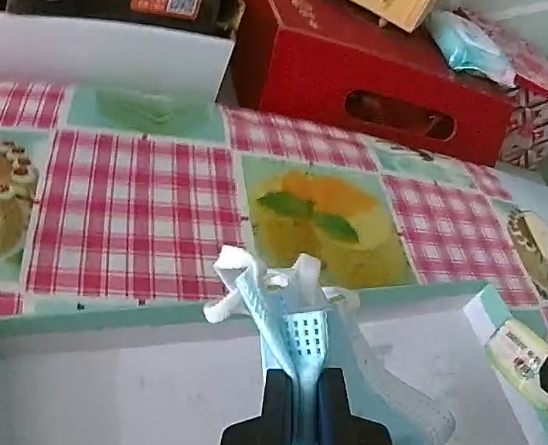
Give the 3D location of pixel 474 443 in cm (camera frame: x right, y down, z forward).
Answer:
(11.3, 12.3, 22.9)

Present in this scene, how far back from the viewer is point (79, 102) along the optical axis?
30.9cm

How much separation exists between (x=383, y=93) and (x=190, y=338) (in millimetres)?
360

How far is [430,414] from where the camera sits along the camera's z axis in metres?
0.140

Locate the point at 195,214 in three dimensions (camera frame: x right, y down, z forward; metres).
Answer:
(-0.047, -0.005, 0.280)

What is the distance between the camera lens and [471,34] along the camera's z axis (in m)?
0.536

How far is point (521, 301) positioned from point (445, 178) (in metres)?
0.131

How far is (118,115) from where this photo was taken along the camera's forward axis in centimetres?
31.2

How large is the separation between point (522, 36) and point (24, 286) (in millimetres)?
833

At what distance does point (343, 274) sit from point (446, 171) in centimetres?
19.1

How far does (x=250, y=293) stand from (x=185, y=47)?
0.981ft

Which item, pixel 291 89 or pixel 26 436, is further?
pixel 291 89

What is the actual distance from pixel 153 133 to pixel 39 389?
7.46 inches

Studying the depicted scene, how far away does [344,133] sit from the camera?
40.0 centimetres

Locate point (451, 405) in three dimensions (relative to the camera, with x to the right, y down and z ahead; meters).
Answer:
(0.101, 0.103, 0.243)

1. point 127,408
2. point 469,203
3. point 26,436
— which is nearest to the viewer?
point 26,436

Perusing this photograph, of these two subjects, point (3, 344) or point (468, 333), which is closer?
point (3, 344)

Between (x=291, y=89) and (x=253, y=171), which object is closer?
(x=253, y=171)

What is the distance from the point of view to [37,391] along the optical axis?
0.176 meters

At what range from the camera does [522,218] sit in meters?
0.416

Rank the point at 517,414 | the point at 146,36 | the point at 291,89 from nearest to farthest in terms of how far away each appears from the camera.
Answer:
the point at 517,414 → the point at 146,36 → the point at 291,89

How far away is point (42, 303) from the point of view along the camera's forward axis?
0.687 ft

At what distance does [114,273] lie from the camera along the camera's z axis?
0.234 m
